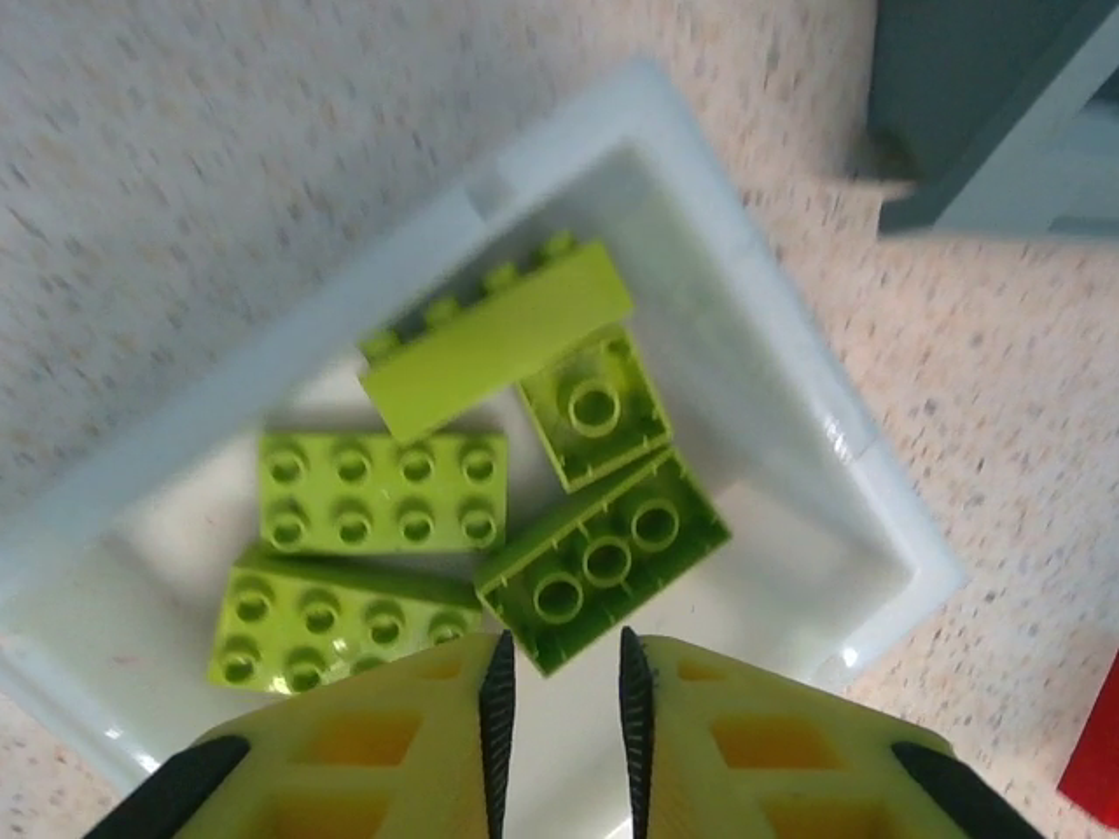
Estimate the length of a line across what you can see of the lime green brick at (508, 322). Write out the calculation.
Actual size ~ 6.2 cm
Edges: (375, 399), (611, 264)
Size in pixels = sqrt((611 - 375)**2 + (399 - 264)**2) = 272 px
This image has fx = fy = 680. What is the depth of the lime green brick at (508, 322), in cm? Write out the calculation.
Distance = focal length * actual size / size in pixels = 680 * 6.2 / 272 = 15.5 cm
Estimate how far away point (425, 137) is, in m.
0.177
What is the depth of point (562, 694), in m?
0.210
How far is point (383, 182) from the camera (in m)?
0.177
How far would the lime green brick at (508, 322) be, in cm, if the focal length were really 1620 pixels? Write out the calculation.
Distance = focal length * actual size / size in pixels = 1620 * 6.2 / 272 = 36.9 cm
